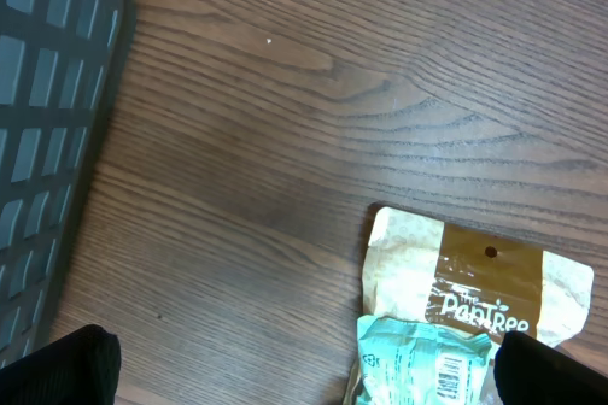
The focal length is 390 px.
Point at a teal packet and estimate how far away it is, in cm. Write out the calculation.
Position in the image: (425, 364)
Edge pixels: (362, 371), (484, 377)
Size in the image = sqrt((484 - 362)^2 + (377 - 371)^2) = 122 px
Actual size ≈ 7.3 cm
Distance = focal length * actual size / size in the image = 390 * 7.3 / 122 = 23.3 cm
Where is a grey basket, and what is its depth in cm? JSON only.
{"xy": [19, 52], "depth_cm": 15.0}
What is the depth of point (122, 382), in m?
0.308
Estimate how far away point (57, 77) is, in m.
0.180
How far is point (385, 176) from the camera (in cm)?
26.6
